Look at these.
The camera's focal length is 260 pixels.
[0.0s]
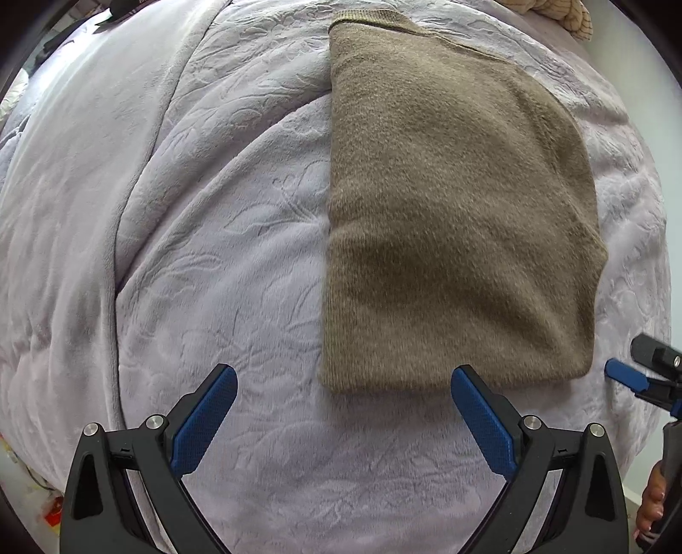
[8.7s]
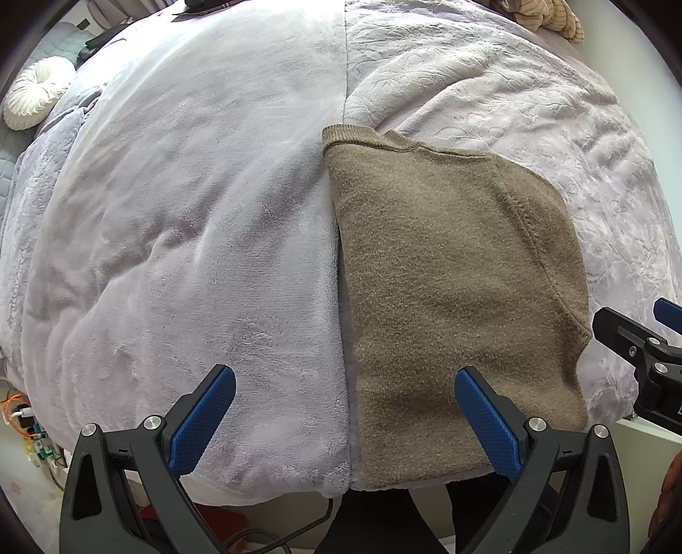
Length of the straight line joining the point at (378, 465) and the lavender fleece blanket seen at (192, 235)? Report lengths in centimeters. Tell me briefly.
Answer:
I get 23.3 cm.
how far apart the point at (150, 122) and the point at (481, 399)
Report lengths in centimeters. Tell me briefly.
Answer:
Approximately 39.9 cm.
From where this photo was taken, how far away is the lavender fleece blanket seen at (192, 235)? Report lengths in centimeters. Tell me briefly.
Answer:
I'd estimate 20.1 cm.
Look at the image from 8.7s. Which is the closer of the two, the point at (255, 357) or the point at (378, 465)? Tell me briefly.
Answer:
The point at (378, 465) is closer to the camera.
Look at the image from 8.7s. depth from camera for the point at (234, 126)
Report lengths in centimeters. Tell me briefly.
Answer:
It's about 21.6 cm away.
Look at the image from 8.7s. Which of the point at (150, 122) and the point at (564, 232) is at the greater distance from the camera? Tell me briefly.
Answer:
I'd go with the point at (150, 122).
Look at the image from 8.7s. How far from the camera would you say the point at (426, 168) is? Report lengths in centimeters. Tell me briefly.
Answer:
The point at (426, 168) sits about 18.9 cm away.
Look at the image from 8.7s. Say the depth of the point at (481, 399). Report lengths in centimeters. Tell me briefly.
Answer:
I'd estimate 8.0 cm.
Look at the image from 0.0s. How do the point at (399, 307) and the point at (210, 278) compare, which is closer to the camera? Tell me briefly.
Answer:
The point at (399, 307), by the look of it.
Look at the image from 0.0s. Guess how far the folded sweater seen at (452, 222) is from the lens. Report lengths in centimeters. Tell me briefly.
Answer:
Around 15.0 cm.
